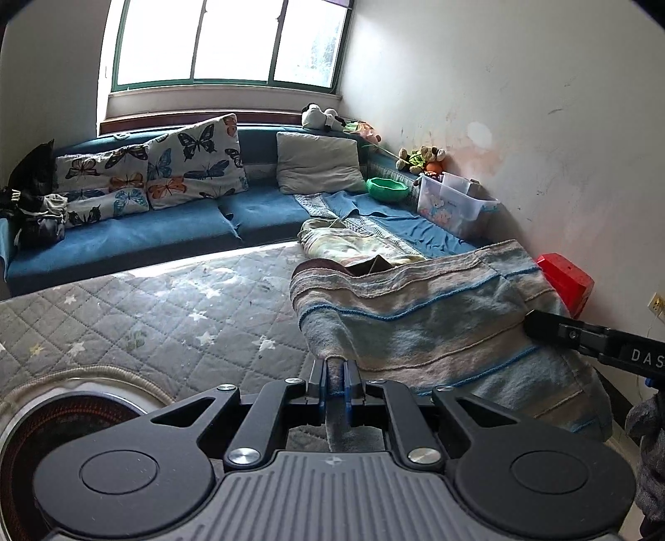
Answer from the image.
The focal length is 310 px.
Can you measure the surface at column 240, row 299 to the surface at column 325, row 230? Answer in cm.
=> Straight line: 22 centimeters.
Give the 3D distance separating the red box at column 565, row 283 and the surface at column 188, row 379. Answer in cm.
=> approx 136 centimeters
Camera-to-blue corner sofa at column 146, row 233 range? Answer in cm.
=> It's roughly 110 centimeters from the lens.
Tell me the distance between the camera and the surface at column 244, row 91. Answer in cm.
=> About 202 centimeters.
